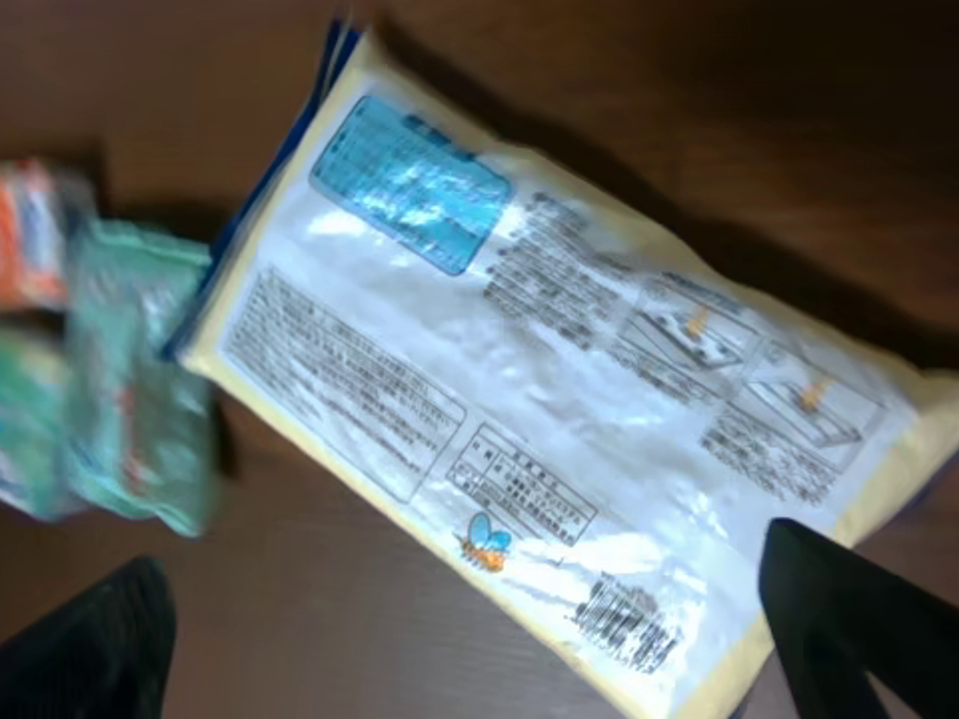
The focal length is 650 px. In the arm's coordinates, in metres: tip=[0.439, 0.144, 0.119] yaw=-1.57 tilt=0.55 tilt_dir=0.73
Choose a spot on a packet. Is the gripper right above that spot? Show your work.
Packet: pixel (574, 402)
Going straight down, the gripper lands at: (571, 477)
Gap right in the picture ~ 0.001 m
Gap up in the picture ~ 0.021 m
Picture right, in the arm's axes = (cos(yaw), sin(yaw)) = (cos(-1.57), sin(-1.57)) = (0.001, -1.000)
Picture up, in the arm's axes = (-sin(yaw), cos(yaw)) = (1.000, 0.001)
Move = gap right * picture right + gap up * picture up = 0.001 * (0.001, -1.000) + 0.021 * (1.000, 0.001) = (0.021, -0.001) m
Goal = tip + move = (0.439, 0.144) + (0.021, -0.001) = (0.460, 0.143) m
Distance to move = sqrt(0.021**2 + (-0.001)**2) = 0.021 m
Lined up (within 0.02 m)? 0.021 >= 0.02, so no
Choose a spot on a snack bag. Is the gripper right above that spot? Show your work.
Snack bag: pixel (8, 206)
Going straight down, the gripper lands at: (571, 477)
Gap right in the picture ~ -0.233 m
Gap up in the picture ~ 0.091 m
Picture right, in the arm's axes = (cos(yaw), sin(yaw)) = (cos(-1.57), sin(-1.57)) = (0.001, -1.000)
Picture up, in the arm's axes = (-sin(yaw), cos(yaw)) = (1.000, 0.001)
Move = gap right * picture right + gap up * picture up = -0.233 * (0.001, -1.000) + 0.091 * (1.000, 0.001) = (0.091, 0.233) m
Goal = tip + move = (0.439, 0.144) + (0.091, 0.233) = (0.530, 0.377) m
Distance to move = sqrt(0.091**2 + 0.233**2) = 0.250 m
Lined up (within 0.02 m)? 0.250 >= 0.02, so no
